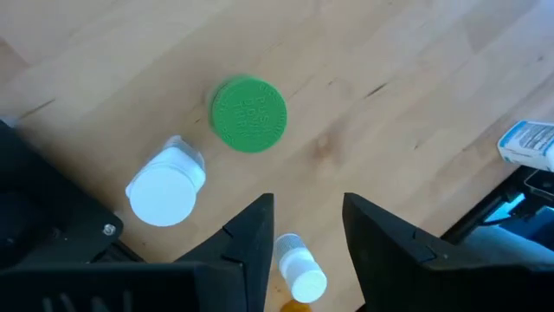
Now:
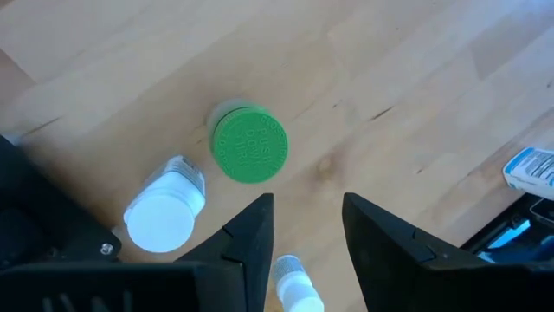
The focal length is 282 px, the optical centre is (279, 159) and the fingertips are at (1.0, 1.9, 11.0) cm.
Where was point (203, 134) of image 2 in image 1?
[202, 113]
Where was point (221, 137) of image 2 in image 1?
[220, 106]
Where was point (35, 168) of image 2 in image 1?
[34, 151]
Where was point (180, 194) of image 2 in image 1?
[180, 168]
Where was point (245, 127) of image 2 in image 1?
[244, 96]
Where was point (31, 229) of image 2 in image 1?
[33, 210]
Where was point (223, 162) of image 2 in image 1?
[223, 132]
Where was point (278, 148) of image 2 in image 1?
[277, 116]
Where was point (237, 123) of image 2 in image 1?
[236, 91]
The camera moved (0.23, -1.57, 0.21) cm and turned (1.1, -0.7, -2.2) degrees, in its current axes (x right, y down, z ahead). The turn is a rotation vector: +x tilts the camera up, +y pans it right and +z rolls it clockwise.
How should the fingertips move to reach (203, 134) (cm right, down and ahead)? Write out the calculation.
In image 1: (202, 113)
Lens distortion: small
Without the rotation = (202, 113) rotated by (-1.1, 0.7, 2.2) degrees = (208, 116)
Disparity in y = 116 - 134 = -18 px
Pixels from centre = 116 - 159 = -43 px
Depth = (focal length * move down - pixels from centre * move ahead) / disparity = (282 * (-1.57) - (-43) * 0.21) / (-18) = (-442.74 - (-9.03)) / (-18) = -433.71 / (-18) = 24.1 cm
Right of the camera = (x - centre x) * depth / focal length = (203 - 279) * 24.1 / 282 = -6.5 cm
Down from the camera = (y - centre y) * depth / focal length = (134 - 159) * 24.1 / 282 = -2.1 cm
Offset = (right, down, depth) - fingertips = (-6.5, -2.1, 24.1) - (1.0, 1.9, 11.0) = (-7.5, -4.0, 13.1) cm
Between the fingers? no
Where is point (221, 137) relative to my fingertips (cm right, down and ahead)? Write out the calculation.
In image 1: (220, 106)
Lens distortion: small
Without the rotation = (220, 106) rotated by (-1.1, 0.7, 2.2) degrees = (226, 110)
Disparity in y = 110 - 137 = -27 px
Pixels from centre = 110 - 159 = -49 px
Depth = (focal length * move down - pixels from centre * move ahead) / disparity = (282 * (-1.57) - (-49) * 0.21) / (-27) = (-442.74 - (-10.29)) / (-27) = -432.45 / (-27) = 16.0 cm
Right of the camera = (x - centre x) * depth / focal length = (221 - 279) * 16.0 / 282 = -3.3 cm
Down from the camera = (y - centre y) * depth / focal length = (137 - 159) * 16.0 / 282 = -1.2 cm
Offset = (right, down, depth) - fingertips = (-3.3, -1.2, 16.0) - (1.0, 1.9, 11.0) = (-4.3, -3.1, 5.0) cm
Between the fingers? no
